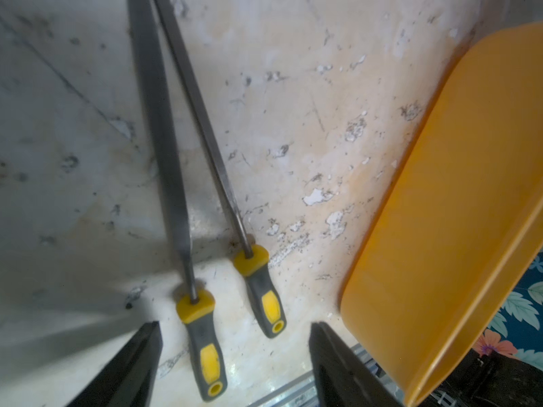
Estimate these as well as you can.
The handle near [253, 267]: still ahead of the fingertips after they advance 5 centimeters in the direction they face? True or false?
false
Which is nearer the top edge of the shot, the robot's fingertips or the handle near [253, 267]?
the handle near [253, 267]
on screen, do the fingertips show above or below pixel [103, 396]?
above
